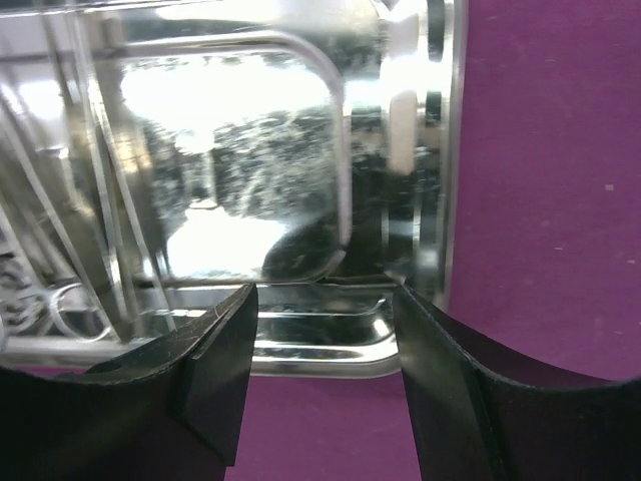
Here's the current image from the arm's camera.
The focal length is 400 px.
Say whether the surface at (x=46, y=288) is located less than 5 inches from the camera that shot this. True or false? False.
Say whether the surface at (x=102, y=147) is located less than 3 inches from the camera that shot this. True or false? False.
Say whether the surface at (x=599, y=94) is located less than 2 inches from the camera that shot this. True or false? False.
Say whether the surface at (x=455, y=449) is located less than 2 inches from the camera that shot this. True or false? False.
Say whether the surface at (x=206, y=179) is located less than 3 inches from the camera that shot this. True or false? False.
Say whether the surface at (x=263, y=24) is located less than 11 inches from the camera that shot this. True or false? True.
